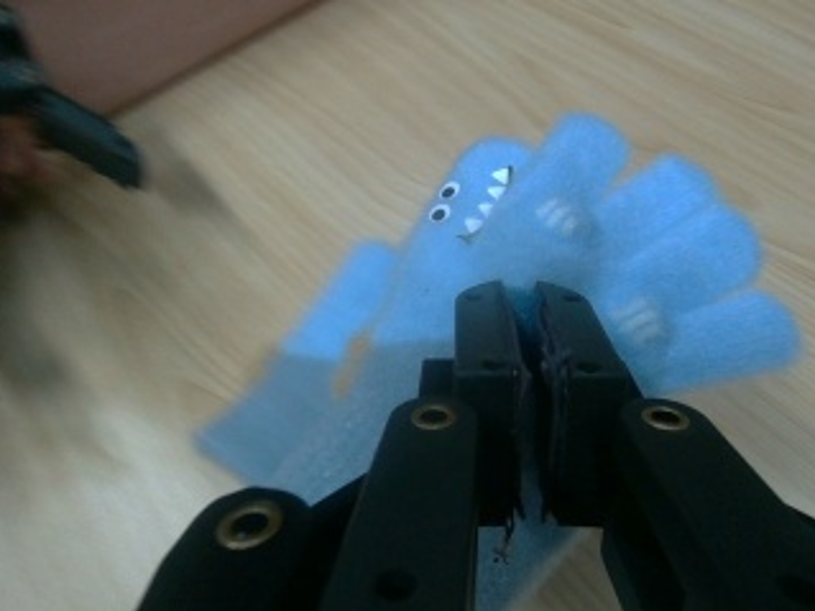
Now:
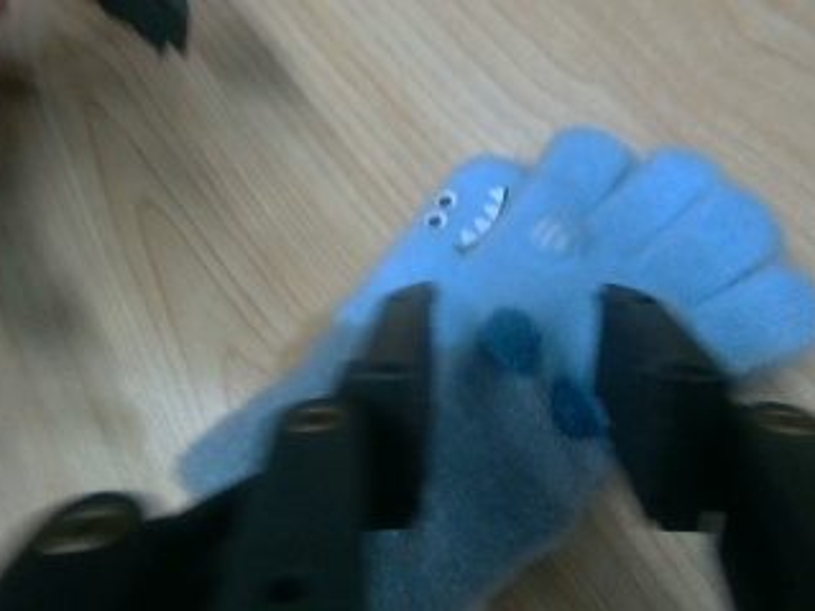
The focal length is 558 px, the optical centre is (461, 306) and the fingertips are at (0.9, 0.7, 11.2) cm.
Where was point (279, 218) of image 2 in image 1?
[221, 296]
